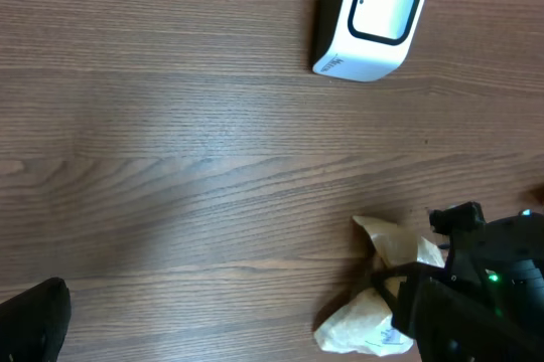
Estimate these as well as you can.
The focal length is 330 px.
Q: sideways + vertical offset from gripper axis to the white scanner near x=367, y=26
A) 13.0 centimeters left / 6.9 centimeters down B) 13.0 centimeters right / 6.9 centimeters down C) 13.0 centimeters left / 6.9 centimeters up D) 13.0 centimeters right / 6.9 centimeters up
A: D
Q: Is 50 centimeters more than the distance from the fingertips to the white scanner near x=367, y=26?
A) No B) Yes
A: B
